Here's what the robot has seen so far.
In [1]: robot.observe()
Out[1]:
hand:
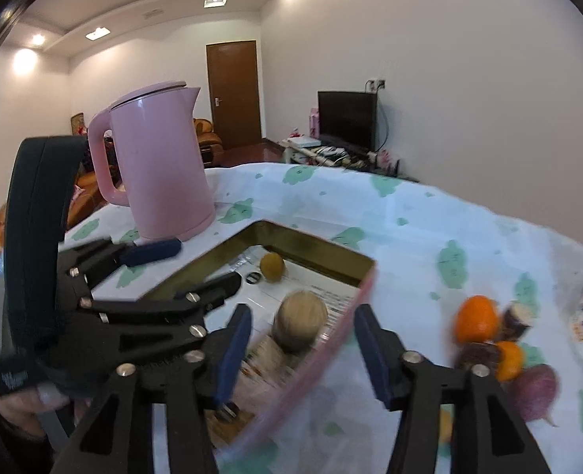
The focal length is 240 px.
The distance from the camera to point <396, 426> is 4.8 in.
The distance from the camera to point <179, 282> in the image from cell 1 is 8.4 in.
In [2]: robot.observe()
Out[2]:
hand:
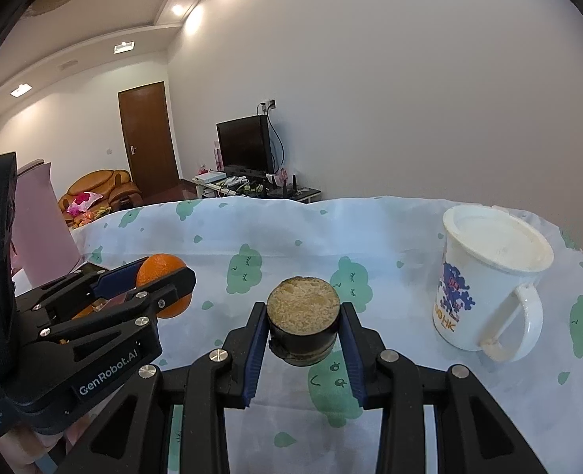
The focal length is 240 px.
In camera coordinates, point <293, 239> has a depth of 10.9 in.
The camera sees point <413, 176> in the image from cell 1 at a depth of 56.0 in.
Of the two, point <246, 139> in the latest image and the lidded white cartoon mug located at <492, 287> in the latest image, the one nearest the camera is the lidded white cartoon mug located at <492, 287> in the latest image.
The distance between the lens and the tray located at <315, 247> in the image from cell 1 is 9.9 in.
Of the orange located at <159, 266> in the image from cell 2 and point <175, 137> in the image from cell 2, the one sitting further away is point <175, 137> in the image from cell 2.
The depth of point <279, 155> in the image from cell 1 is 139.5 in.
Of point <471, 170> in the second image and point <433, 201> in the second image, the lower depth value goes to point <433, 201> in the second image.
